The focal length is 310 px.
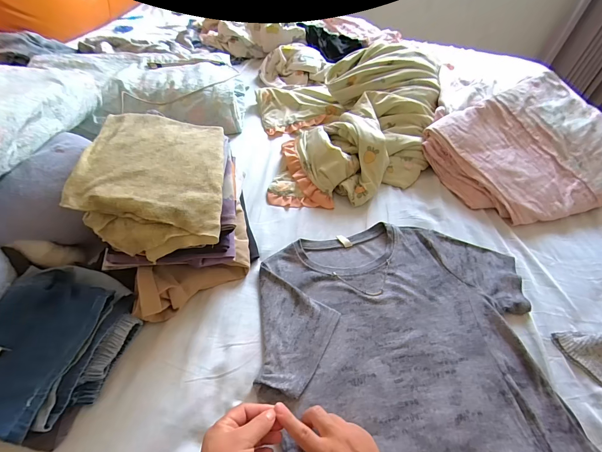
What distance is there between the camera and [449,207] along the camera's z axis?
0.727 meters

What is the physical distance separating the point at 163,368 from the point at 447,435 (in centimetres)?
40.9

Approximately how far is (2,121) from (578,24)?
2.949m

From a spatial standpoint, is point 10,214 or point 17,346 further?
point 10,214

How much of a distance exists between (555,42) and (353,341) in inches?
101.56

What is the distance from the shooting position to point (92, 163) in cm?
44.5

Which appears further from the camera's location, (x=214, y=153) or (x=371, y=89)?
(x=371, y=89)

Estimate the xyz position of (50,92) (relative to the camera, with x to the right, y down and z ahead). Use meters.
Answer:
(-0.461, -0.246, 0.571)

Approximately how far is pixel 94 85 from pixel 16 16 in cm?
62.1

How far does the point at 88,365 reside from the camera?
0.401 m

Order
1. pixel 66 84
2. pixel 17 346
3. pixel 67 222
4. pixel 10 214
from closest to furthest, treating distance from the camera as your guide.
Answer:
1. pixel 17 346
2. pixel 10 214
3. pixel 67 222
4. pixel 66 84

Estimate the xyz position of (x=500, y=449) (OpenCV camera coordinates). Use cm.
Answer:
(27.1, 30.2, 42.1)

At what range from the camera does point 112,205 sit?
41.8 centimetres

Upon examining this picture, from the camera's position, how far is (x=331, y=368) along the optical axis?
468mm

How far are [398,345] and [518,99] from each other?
778 mm

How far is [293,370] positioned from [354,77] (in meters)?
0.782

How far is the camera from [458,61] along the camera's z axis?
135.4 cm

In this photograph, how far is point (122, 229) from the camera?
435 mm

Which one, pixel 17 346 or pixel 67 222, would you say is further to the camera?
pixel 67 222

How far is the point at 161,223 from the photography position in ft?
1.399

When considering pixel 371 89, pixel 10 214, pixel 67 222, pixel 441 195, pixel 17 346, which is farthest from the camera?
pixel 371 89

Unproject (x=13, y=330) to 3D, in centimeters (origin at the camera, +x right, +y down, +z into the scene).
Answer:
(-39.8, 14.5, 42.8)

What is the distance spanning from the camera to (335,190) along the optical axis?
2.374 feet
